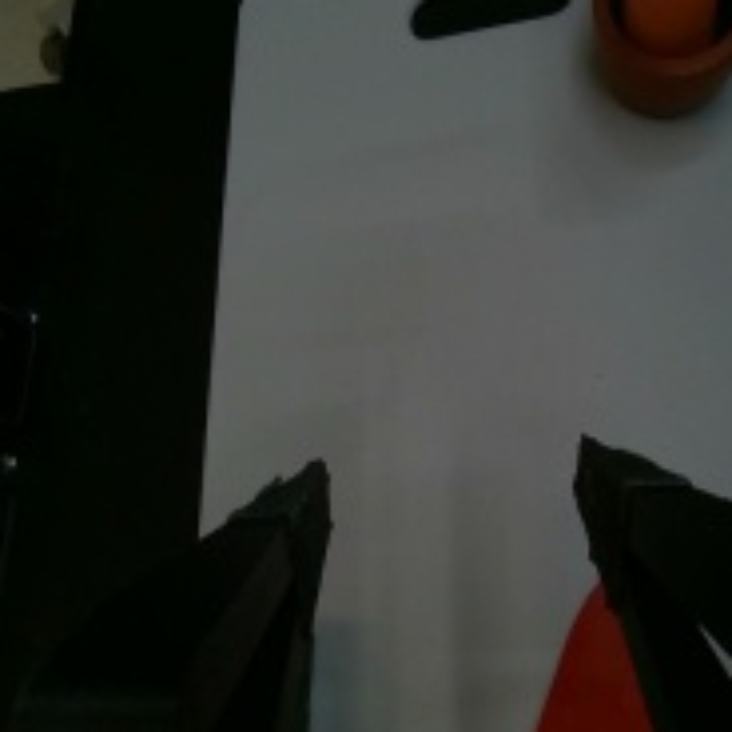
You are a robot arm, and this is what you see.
Need to know how much deeper the spot at pixel column 531, row 9 is than the board near column 511, row 300. I need it in centimeters. Answer in a sentence.
Answer:
Relative to the camera, the spot at pixel column 531, row 9 is deeper than the board near column 511, row 300 by 4.4 cm.
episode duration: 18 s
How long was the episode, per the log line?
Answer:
The episode lasted 18 s.
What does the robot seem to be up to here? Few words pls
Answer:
Tabletop pick-and-place, gripper open
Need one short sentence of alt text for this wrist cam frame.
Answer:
A dim view of an open dark gripper over a pale surface, with a reddish-brown bowl and a red object at the edges.
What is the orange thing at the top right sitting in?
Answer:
It's sitting in a small reddish-brown bowl or cup.
Does the camera see the spot at pixel column 722, row 352 at a greater distance than the spot at pixel column 423, row 105? True or false?
Answer:
False.
